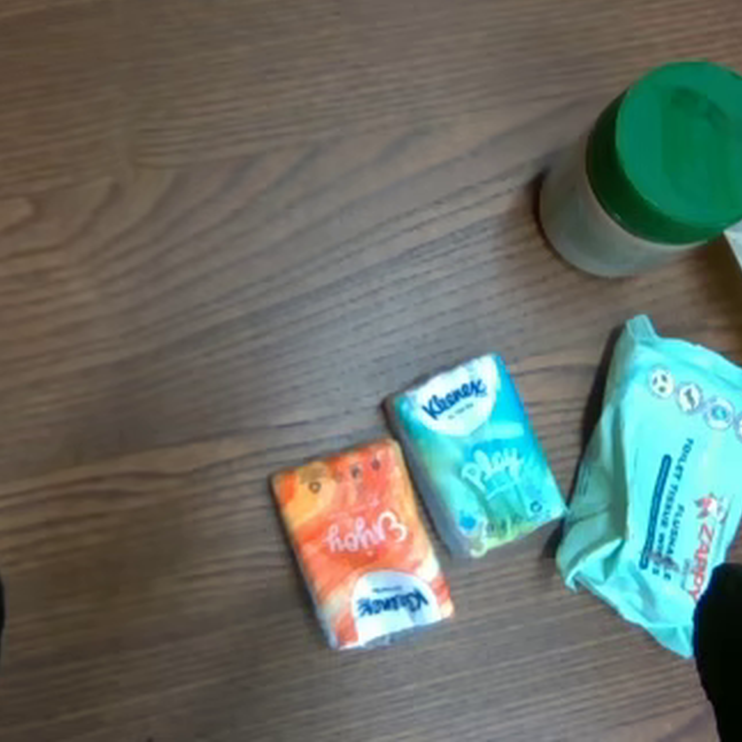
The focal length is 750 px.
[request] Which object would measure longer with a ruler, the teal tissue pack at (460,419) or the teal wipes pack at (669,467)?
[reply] teal wipes pack
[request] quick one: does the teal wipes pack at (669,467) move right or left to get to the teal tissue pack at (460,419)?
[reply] left
